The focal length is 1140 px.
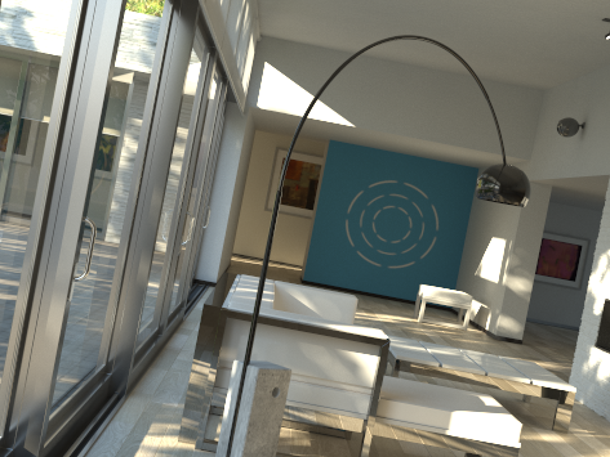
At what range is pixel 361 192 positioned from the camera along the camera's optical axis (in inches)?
674

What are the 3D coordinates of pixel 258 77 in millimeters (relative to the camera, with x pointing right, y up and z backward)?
(-552, 1794, -13605)

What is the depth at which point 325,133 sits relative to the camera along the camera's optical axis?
52.0ft

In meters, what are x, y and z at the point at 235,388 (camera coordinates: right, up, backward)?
(-0.29, -0.66, -4.74)

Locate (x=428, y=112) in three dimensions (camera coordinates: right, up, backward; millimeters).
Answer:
(1480, 1387, -13670)

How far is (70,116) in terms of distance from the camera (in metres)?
4.08

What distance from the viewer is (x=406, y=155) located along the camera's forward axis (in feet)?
56.2

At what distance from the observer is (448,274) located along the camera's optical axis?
1720 cm

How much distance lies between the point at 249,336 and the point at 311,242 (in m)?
12.4

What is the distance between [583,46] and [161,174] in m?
5.65

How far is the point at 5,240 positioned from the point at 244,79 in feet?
28.9

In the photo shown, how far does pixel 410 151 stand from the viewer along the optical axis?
53.2 feet

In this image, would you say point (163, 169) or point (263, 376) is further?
point (163, 169)

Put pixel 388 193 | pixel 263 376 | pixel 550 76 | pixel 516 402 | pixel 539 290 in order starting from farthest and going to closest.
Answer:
pixel 539 290 → pixel 388 193 → pixel 550 76 → pixel 516 402 → pixel 263 376

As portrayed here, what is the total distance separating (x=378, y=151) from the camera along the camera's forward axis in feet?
56.1

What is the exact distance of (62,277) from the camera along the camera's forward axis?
4.10 meters

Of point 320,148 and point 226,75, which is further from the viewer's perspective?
point 320,148

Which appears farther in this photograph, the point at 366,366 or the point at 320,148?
the point at 320,148

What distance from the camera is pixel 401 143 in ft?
49.2

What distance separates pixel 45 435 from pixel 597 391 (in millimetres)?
5773

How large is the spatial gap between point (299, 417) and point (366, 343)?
0.47 m

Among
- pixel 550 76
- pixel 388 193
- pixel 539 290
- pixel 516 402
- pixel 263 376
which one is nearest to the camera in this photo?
pixel 263 376

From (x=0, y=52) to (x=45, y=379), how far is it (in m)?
1.45
